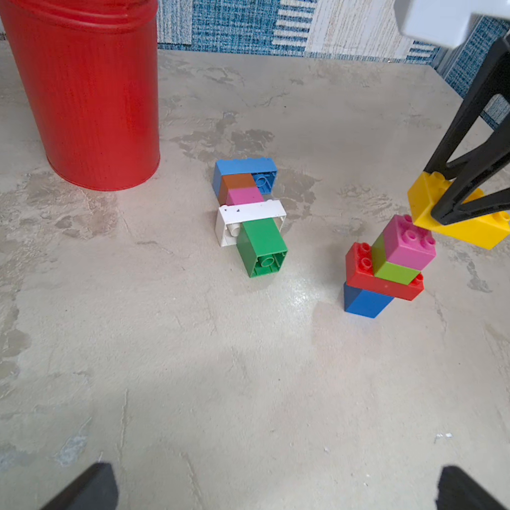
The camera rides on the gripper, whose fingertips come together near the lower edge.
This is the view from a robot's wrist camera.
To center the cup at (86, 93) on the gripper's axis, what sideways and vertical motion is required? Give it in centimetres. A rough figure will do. 15 centimetres left and 10 centimetres up.
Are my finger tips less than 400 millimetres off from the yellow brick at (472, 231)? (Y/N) Y.
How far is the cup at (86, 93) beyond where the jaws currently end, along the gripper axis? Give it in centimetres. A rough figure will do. 23 centimetres.
